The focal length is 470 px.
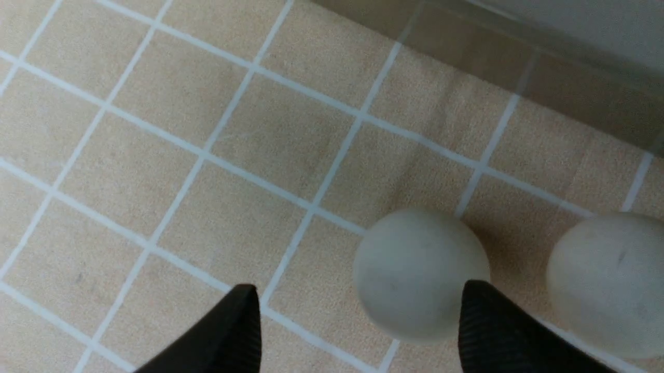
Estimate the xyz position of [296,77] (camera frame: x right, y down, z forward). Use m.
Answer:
(-0.018, -0.046, 0.183)

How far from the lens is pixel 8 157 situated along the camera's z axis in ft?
0.63

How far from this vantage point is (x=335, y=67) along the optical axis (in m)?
0.18

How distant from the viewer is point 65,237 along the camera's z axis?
180 mm

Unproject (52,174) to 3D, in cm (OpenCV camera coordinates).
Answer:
(-11.5, -0.8, 18.7)

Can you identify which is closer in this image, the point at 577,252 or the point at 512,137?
the point at 577,252

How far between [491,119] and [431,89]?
24mm

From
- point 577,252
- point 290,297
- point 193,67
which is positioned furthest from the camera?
point 193,67

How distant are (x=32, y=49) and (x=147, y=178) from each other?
83 millimetres

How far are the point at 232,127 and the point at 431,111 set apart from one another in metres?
0.08

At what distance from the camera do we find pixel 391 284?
12.7cm

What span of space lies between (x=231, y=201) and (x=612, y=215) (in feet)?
0.41

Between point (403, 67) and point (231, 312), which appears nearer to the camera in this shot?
point (231, 312)

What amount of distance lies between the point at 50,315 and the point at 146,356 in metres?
0.04

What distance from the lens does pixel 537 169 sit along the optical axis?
0.16 m

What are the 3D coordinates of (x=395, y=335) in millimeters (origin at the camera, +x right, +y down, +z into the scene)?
(15, 39, 131)

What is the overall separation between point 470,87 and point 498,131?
0.064 feet

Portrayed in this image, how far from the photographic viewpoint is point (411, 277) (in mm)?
126

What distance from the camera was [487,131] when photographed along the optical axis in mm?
169

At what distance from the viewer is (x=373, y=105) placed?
177mm

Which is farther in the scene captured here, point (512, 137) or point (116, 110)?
point (116, 110)

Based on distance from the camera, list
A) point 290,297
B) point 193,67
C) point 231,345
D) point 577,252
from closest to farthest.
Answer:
point 231,345 < point 577,252 < point 290,297 < point 193,67

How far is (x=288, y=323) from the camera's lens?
163 millimetres
